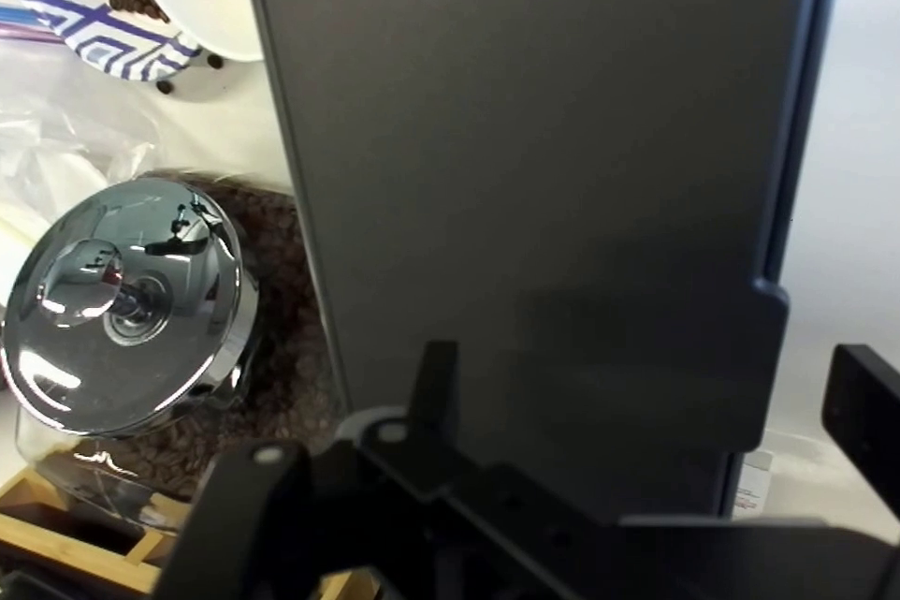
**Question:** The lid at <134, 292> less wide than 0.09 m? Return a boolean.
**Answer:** false

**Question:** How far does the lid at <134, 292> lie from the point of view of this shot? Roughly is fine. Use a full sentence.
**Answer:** Relative to the camera, the lid at <134, 292> sits at a depth of 32 cm.

